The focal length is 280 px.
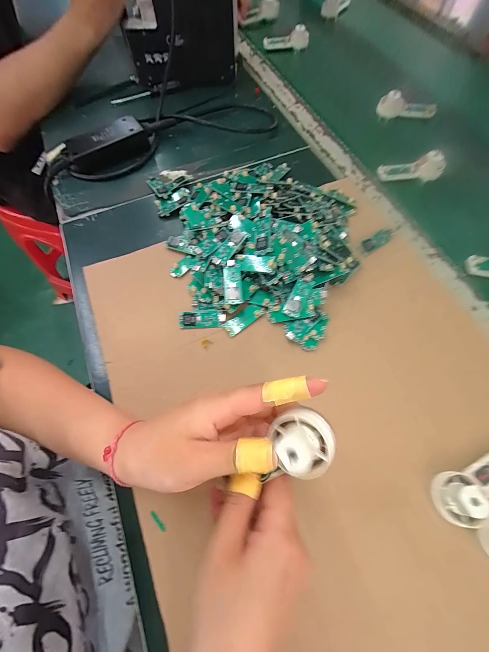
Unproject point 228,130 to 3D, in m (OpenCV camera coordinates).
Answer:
(-0.025, -0.318, 0.448)

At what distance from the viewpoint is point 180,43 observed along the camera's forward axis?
17.32 inches

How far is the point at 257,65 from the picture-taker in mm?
539

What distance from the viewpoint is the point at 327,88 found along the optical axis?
33.48 inches

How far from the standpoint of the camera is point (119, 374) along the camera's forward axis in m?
0.291

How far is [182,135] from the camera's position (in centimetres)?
45.0

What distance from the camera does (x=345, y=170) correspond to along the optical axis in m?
0.417

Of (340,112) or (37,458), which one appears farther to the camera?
(340,112)

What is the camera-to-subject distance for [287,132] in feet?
1.511

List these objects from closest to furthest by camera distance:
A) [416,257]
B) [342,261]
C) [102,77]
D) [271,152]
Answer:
[342,261] → [416,257] → [271,152] → [102,77]

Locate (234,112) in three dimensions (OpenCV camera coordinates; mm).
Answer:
(-17, -370, 479)

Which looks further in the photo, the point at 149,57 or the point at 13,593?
the point at 149,57

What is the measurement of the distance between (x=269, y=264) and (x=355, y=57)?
2.927 ft

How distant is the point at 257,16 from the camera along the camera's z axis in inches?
24.63

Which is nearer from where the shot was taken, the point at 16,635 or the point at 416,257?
the point at 16,635

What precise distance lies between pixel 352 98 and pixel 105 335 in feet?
3.559

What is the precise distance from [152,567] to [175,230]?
1.176 ft

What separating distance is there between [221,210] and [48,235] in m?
0.699

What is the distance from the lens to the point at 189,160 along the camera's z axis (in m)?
0.433

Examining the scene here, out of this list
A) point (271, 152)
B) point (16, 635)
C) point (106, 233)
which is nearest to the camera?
point (16, 635)

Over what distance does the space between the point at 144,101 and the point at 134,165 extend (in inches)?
6.50

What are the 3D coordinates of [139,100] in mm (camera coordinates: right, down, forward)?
(-186, -398, 487)

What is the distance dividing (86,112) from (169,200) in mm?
267
